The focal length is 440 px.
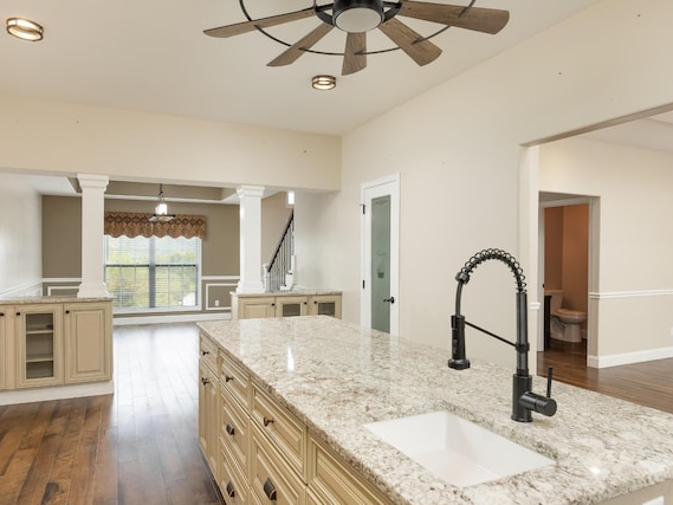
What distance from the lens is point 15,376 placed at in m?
3.96

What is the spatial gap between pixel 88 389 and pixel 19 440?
1.08 metres

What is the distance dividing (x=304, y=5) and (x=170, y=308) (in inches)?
298

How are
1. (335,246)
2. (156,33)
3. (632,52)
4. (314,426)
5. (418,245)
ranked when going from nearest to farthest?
(314,426), (632,52), (156,33), (418,245), (335,246)

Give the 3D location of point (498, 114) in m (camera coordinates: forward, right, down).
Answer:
(3.13, 1.13, -0.97)

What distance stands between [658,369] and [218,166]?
217 inches

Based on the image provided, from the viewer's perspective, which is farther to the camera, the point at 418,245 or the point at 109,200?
the point at 109,200

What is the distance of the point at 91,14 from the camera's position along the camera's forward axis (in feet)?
8.39

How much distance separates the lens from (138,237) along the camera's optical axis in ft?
28.4

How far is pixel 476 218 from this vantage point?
3.31 m

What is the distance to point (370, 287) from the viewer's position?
4.66m

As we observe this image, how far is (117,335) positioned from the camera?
24.3 ft

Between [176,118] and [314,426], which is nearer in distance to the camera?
[314,426]

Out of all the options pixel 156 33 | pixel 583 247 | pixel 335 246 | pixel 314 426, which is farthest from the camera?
pixel 583 247

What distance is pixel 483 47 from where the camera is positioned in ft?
9.85

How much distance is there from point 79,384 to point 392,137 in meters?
3.85

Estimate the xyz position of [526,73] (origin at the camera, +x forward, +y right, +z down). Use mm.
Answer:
(2902, 1229, -1155)

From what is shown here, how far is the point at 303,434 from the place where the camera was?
1335 millimetres

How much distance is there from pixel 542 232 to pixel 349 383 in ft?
18.5

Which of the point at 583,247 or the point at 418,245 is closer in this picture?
the point at 418,245

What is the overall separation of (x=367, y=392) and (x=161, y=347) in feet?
18.9

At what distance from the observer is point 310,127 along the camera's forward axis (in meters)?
4.89

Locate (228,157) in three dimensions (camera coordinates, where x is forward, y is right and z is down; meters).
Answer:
(4.75, -1.16, -1.02)
